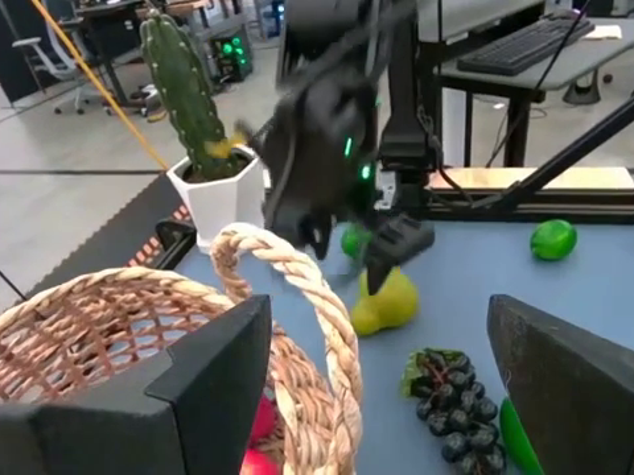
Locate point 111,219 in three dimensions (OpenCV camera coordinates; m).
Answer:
(-1.242, -0.108, 2.658)

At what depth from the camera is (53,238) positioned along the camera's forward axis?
102.38 inches

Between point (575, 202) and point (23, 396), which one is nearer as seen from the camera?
point (23, 396)

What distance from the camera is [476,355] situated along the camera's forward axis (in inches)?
18.46

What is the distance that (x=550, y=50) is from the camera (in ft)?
4.092

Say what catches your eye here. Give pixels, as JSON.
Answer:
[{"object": "rope handle", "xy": [332, 313]}]

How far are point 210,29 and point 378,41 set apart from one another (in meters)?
4.981

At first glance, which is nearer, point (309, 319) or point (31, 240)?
point (309, 319)

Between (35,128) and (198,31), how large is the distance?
194.4 cm

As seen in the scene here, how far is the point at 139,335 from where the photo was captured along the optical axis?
1.291 feet

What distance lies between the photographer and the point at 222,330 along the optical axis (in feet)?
0.271

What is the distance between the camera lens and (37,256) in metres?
2.462

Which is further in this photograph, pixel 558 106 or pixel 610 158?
pixel 558 106

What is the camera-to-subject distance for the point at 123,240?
242.9 cm

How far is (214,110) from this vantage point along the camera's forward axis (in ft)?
2.029

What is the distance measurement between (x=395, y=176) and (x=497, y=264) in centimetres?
21.7

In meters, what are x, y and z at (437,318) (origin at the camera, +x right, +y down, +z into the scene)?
(0.150, 0.101, 0.522)

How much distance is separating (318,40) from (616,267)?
49.0 cm
